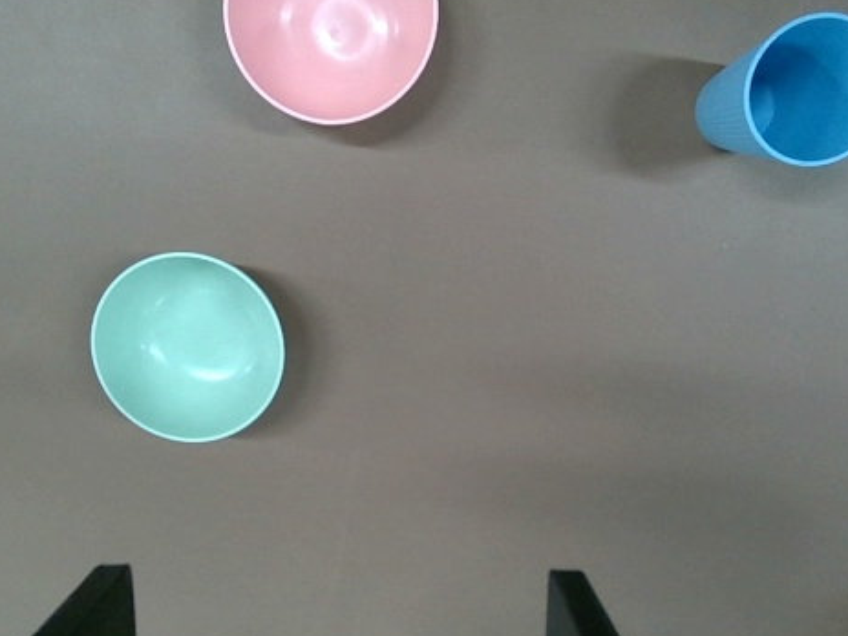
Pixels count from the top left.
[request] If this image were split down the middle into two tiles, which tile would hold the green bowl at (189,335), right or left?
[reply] left
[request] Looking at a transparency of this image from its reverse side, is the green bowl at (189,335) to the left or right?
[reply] right
